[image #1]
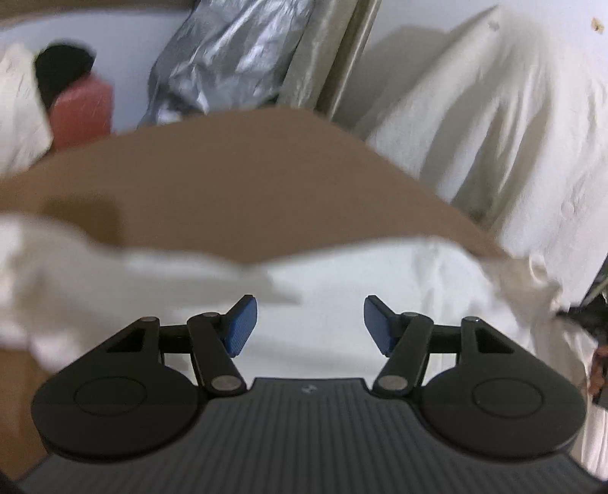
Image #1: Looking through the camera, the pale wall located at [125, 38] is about 42 cm away.
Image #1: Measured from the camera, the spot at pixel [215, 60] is 58 cm away.
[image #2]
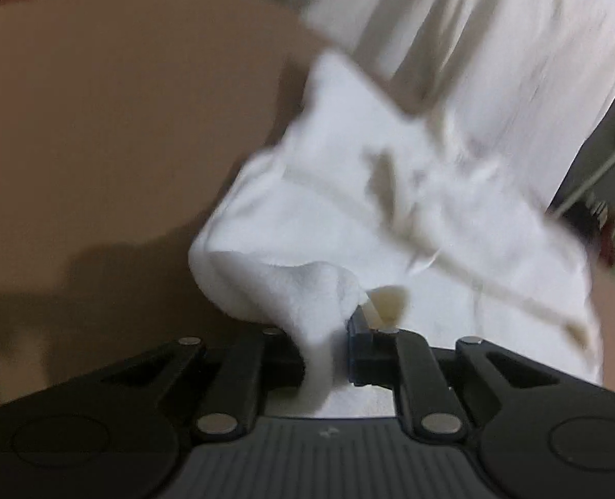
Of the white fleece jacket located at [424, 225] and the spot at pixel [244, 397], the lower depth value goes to the spot at pixel [244, 397].
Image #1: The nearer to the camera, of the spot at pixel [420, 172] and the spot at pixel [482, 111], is the spot at pixel [482, 111].
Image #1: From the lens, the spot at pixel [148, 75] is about 54 cm away.
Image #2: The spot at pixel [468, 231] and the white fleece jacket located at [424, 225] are 6 cm apart.
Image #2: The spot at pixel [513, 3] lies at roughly 61 cm from the camera.
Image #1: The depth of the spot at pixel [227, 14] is 51 cm.
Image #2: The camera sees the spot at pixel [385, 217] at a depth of 33 cm.
